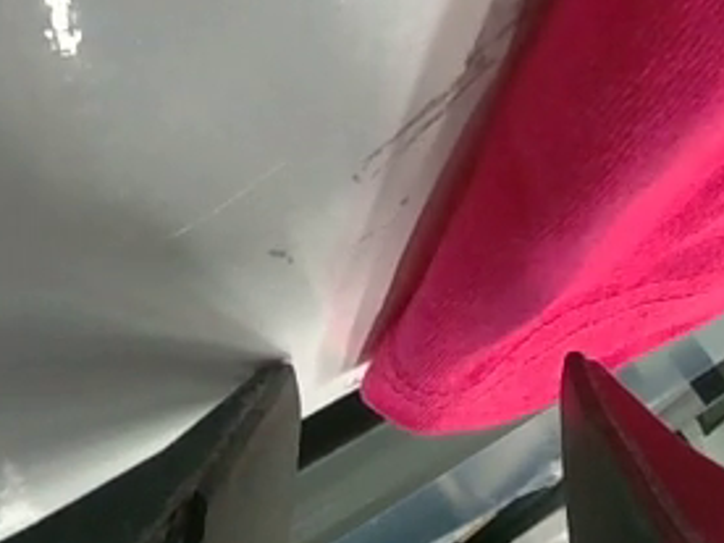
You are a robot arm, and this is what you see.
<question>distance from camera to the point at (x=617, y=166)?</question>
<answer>10.3 cm</answer>
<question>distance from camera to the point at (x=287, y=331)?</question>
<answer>13.9 cm</answer>
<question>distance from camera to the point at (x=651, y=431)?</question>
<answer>11.1 cm</answer>
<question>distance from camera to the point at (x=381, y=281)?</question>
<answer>14.3 cm</answer>
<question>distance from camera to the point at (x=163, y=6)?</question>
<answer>6.5 cm</answer>
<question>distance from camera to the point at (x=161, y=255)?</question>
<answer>9.7 cm</answer>
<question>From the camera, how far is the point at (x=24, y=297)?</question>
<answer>8.9 cm</answer>
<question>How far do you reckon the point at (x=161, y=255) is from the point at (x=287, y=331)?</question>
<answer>4.5 cm</answer>
